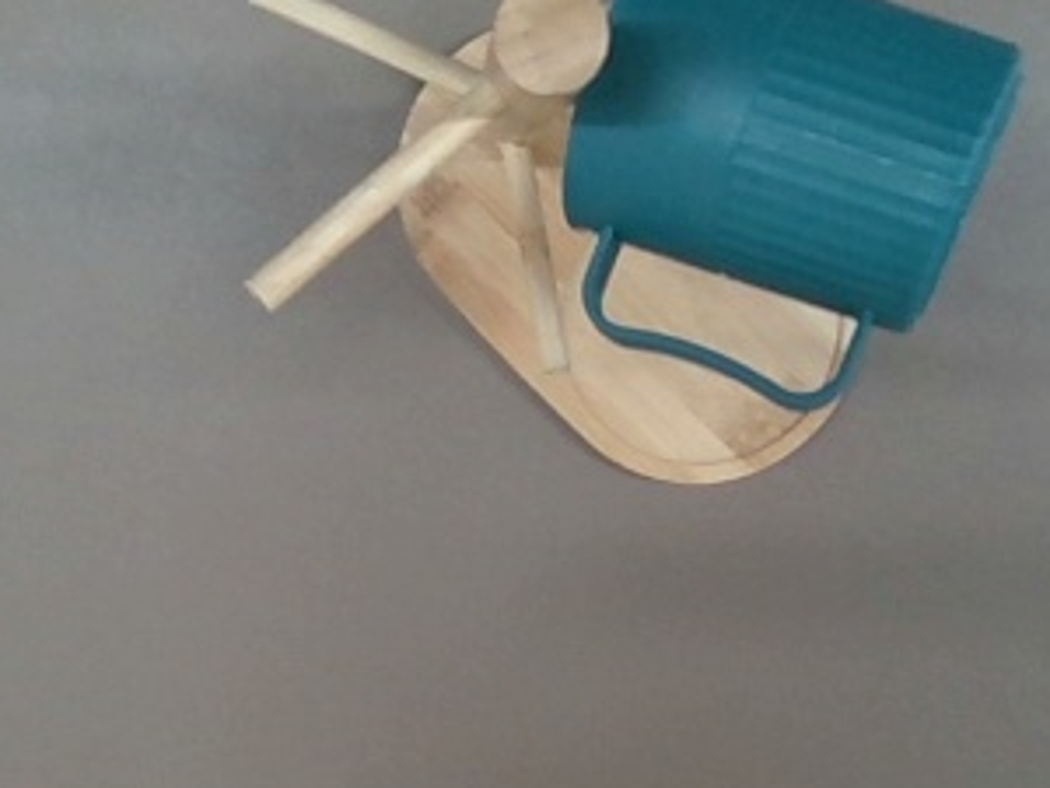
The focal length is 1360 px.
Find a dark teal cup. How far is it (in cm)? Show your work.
Position in the image: (789, 134)
Edge pixels: (575, 110), (954, 245)
Size in the image = √((954 − 575)² + (245 − 110)²) = 402 px
Actual size ≈ 9.7 cm
Depth = focal length × actual size / size in the image = 1360 × 9.7 / 402 = 32.8 cm
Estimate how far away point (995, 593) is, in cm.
61.2
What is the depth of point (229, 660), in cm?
60.9
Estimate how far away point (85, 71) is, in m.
0.555
